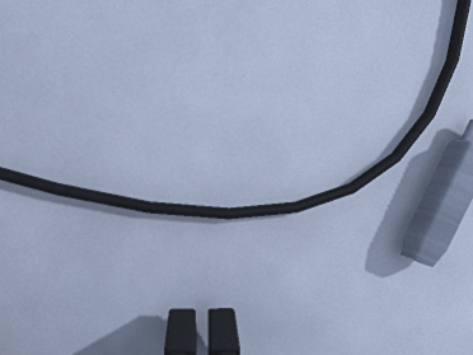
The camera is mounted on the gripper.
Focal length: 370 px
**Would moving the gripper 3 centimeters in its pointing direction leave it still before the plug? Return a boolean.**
false

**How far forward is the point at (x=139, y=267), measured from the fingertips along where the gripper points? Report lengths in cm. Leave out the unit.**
0.6

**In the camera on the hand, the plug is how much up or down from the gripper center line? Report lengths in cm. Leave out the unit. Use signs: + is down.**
-3.6

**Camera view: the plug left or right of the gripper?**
right

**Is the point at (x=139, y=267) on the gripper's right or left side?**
left

